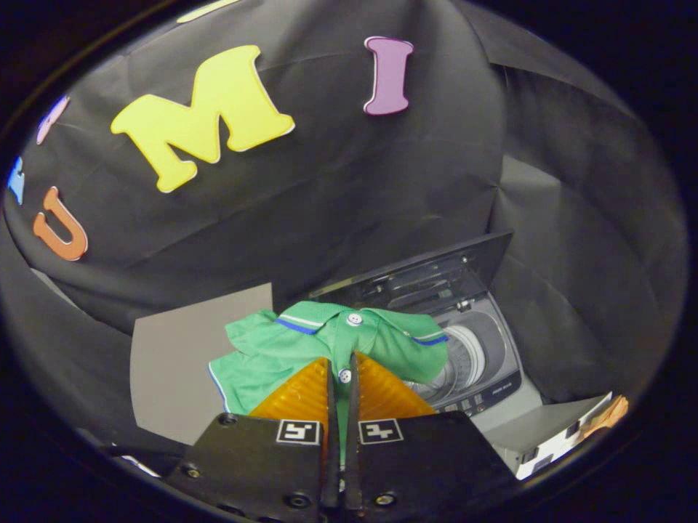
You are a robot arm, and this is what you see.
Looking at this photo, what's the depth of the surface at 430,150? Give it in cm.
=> It's 61.5 centimetres away.
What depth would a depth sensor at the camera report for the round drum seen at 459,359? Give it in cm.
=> Around 48.0 centimetres.
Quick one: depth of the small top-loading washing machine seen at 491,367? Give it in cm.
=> 39.7 centimetres, roughly.
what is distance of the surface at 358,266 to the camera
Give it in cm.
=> Around 100.1 centimetres.
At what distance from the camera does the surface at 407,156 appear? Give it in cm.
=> Estimated at 63.2 centimetres.
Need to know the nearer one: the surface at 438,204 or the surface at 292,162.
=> The surface at 292,162 is closer.
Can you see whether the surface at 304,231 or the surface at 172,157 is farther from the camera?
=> The farther one is the surface at 304,231.
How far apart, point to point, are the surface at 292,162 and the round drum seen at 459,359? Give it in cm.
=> roughly 68.9 centimetres
